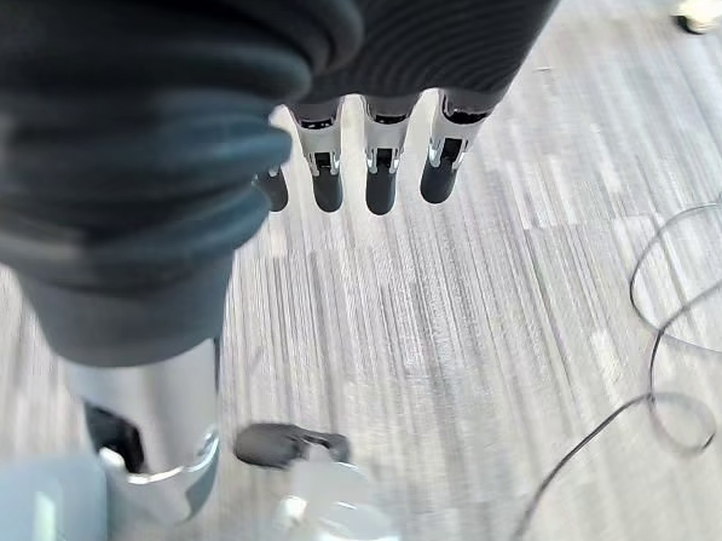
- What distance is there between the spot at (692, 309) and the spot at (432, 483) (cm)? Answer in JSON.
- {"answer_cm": 60.6}
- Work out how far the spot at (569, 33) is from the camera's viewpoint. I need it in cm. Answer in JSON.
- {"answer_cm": 91.0}
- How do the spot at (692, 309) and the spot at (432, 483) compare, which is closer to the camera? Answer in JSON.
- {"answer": "spot at (432, 483)"}
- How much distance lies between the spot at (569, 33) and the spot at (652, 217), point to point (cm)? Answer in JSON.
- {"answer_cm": 45.4}
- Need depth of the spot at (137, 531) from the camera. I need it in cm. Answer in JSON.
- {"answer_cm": 51.8}
